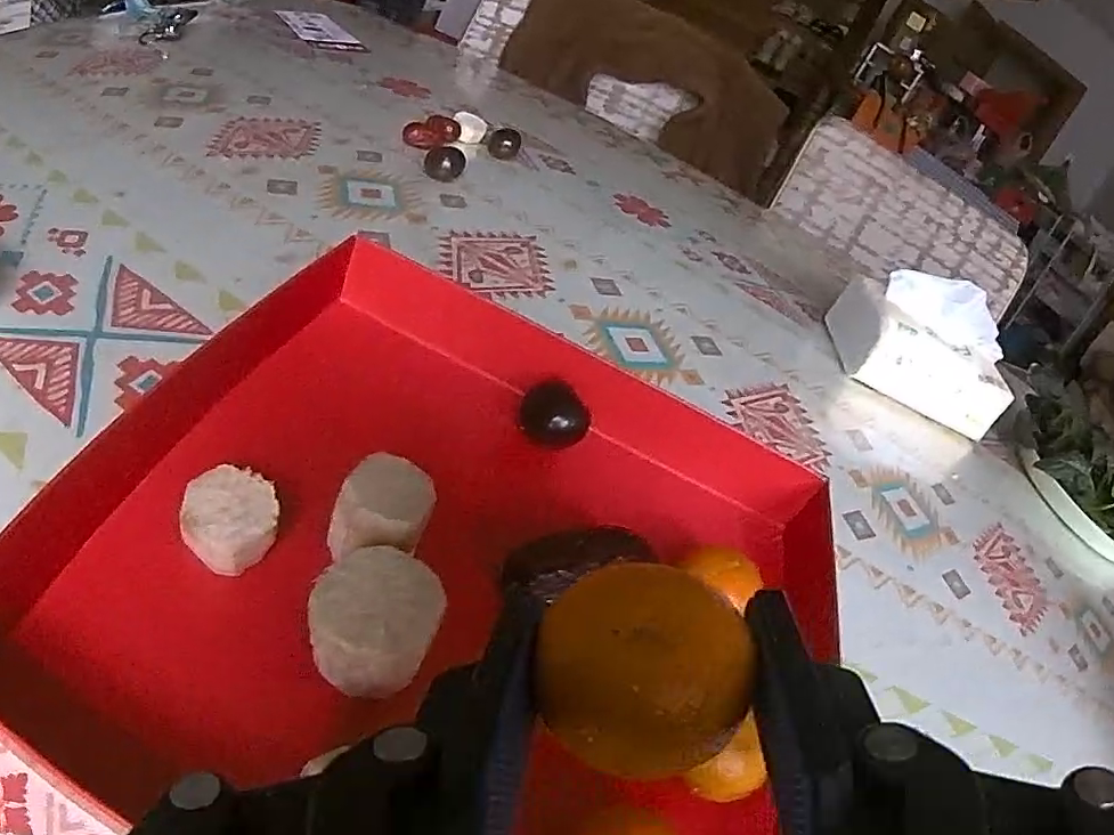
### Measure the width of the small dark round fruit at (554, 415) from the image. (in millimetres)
26 millimetres

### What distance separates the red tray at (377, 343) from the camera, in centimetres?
27.2 centimetres

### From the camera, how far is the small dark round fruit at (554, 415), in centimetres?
26.6 centimetres

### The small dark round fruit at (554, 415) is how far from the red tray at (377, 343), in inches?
3.2 inches

